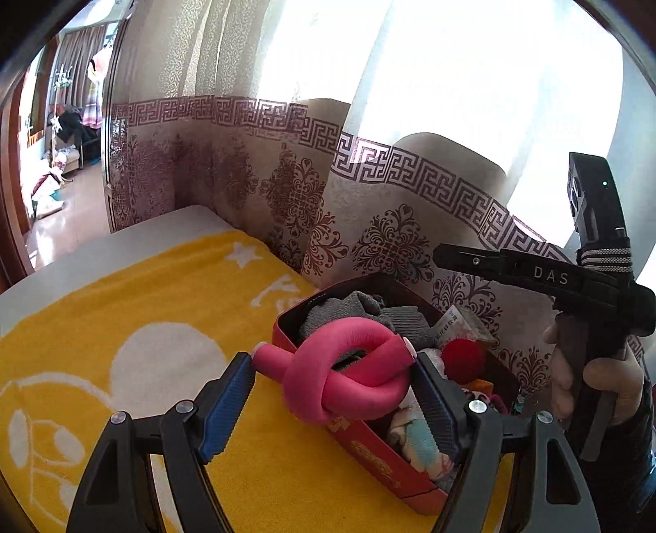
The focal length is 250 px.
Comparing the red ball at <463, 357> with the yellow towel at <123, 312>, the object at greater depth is the yellow towel.
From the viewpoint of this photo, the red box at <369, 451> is 16.7 centimeters away.
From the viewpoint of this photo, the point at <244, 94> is 28.1 centimeters away.
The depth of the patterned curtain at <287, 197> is 41.0 centimeters.
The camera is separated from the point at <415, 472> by 13.5 centimeters.
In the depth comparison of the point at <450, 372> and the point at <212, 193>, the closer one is the point at <450, 372>.
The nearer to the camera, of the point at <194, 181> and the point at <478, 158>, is the point at <478, 158>.
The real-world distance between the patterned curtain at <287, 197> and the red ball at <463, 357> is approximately 36.2 centimeters.
